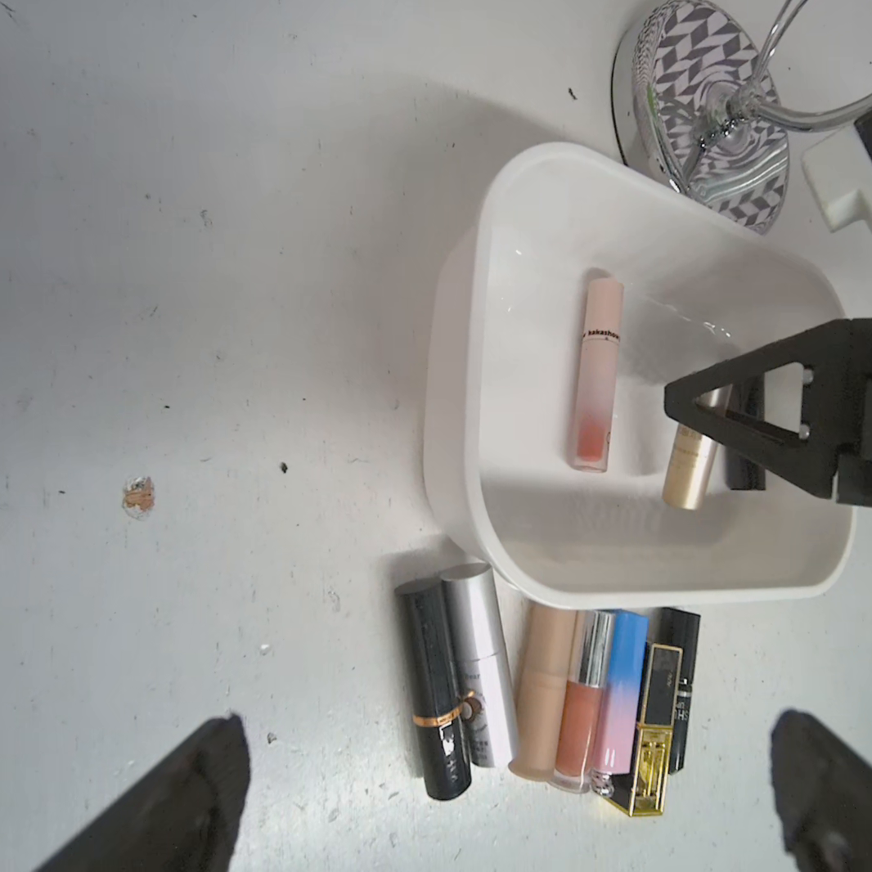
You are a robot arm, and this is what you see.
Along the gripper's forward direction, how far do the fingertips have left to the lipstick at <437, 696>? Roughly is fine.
About 4in along the axis.
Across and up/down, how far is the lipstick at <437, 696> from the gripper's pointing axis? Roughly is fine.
The gripper should go 1in left and 4in down.
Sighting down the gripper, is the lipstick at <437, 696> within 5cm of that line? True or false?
false
